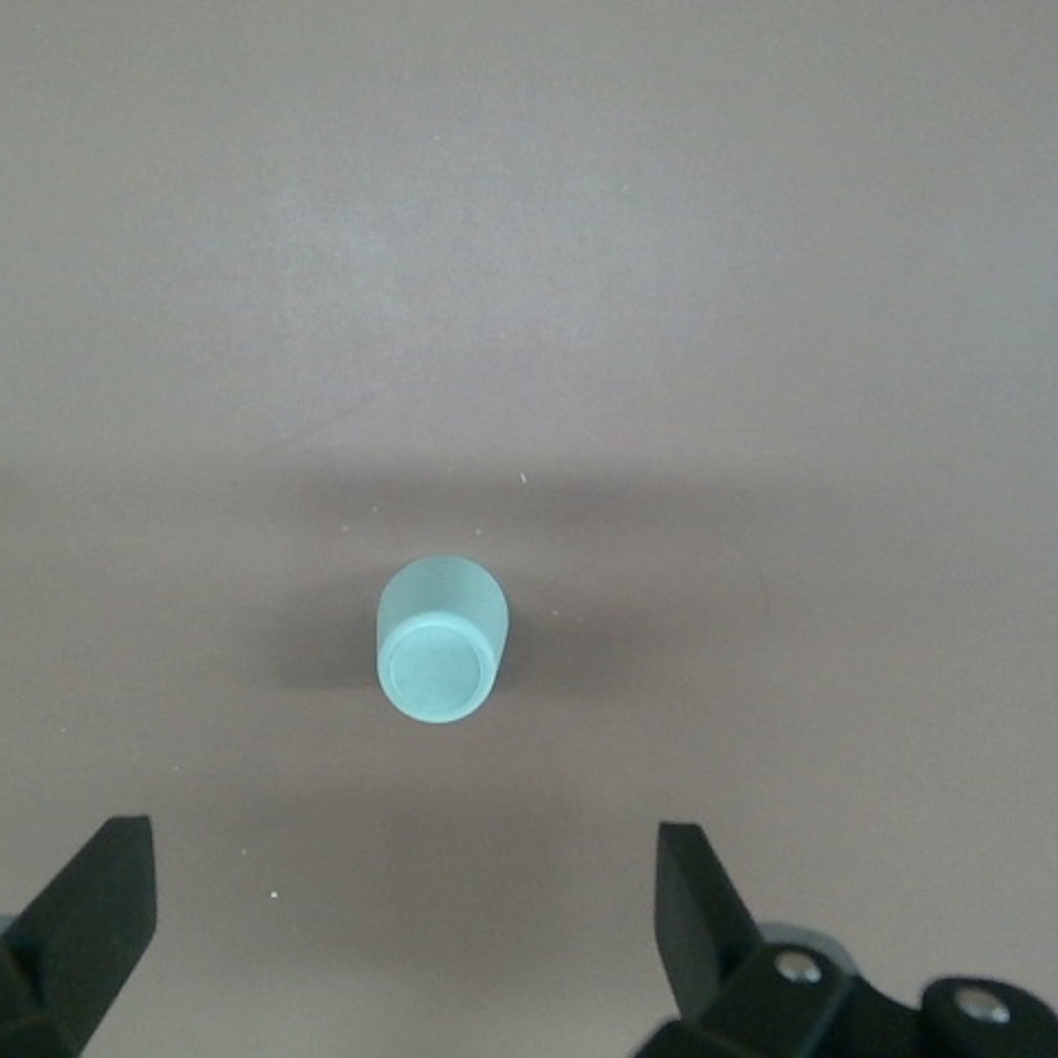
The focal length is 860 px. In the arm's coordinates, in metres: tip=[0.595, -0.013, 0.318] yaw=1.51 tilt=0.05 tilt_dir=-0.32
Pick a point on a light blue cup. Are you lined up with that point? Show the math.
Light blue cup: pixel (444, 611)
Going straight down, the gripper lands at: (452, 546)
Error right in the picture ≈ -0.002 m
Error up in the picture ≈ -0.019 m
Picture right, in the arm's axes = (cos(yaw), sin(yaw)) = (cos(1.51), sin(1.51)) = (0.061, 0.998)
Picture up, in the arm's axes = (-sin(yaw), cos(yaw)) = (-0.998, 0.061)
Move = error right * picture right + error up * picture up = -0.002 * (0.061, 0.998) + (-0.019) * (-0.998, 0.061) = (0.019, -0.003) m
Target = tip + move = (0.595, -0.013) + (0.019, -0.003) = (0.614, -0.016) m
Length of the move = sqrt(0.019^2 + (-0.003)^2) = 0.019 m
Lined up (within 0.02 m)? 0.019 < 0.02, so yes
